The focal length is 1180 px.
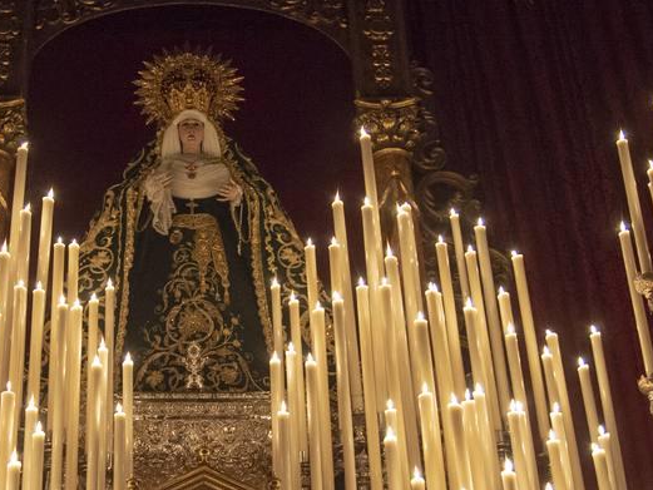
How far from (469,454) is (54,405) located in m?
1.63

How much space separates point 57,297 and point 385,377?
4.72 feet

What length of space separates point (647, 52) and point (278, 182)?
2.11 m

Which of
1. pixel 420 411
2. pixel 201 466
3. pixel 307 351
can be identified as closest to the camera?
pixel 420 411

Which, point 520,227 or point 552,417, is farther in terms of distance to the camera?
point 520,227

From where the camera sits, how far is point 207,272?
5633mm

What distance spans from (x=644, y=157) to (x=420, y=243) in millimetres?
1333

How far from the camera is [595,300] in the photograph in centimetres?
569

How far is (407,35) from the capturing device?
6.66m

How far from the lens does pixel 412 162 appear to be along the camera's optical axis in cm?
608

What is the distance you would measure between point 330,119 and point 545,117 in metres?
1.11

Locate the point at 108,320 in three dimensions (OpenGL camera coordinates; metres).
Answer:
(-0.96, -0.33, -5.13)

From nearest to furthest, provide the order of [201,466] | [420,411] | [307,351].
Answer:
[420,411], [201,466], [307,351]

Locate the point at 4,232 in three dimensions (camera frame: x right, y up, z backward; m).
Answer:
(-1.56, 0.07, -5.63)

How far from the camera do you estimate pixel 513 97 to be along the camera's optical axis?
6.46 meters

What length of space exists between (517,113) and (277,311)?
1.89 meters

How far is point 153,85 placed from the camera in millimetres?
6421

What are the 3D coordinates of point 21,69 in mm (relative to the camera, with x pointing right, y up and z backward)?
(-1603, 926, -6190)

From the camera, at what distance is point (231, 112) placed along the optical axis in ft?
20.8

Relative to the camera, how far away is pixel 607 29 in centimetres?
677

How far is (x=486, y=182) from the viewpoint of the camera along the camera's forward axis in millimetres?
6137

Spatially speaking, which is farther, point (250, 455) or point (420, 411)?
point (250, 455)
